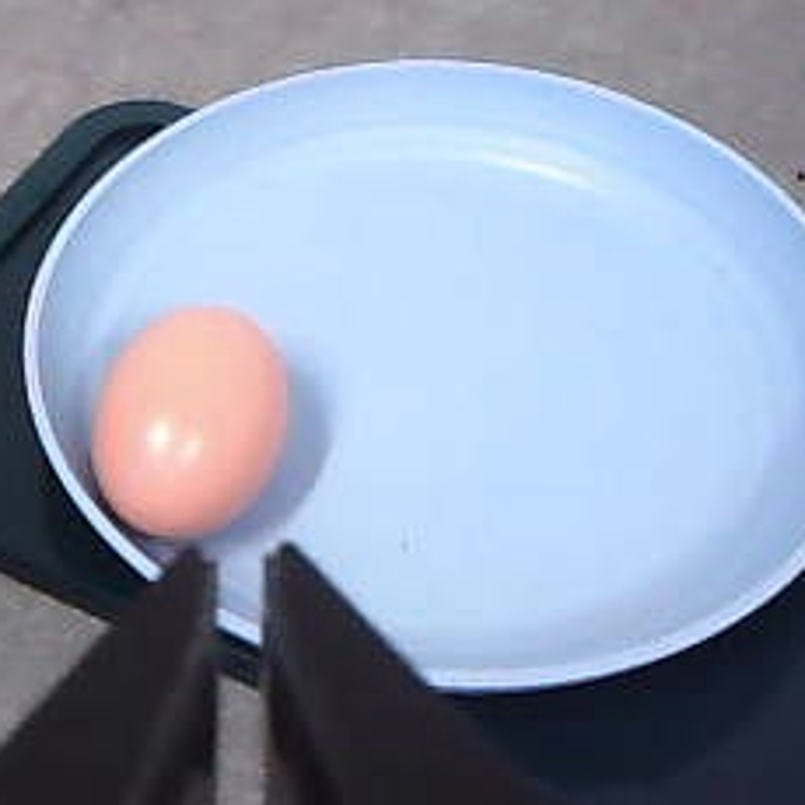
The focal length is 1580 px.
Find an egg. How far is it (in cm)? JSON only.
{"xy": [190, 411], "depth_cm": 34.4}
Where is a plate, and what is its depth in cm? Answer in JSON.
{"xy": [572, 341], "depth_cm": 40.2}
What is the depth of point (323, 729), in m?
0.092
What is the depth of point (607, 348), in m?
0.399
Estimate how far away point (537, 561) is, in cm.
35.5
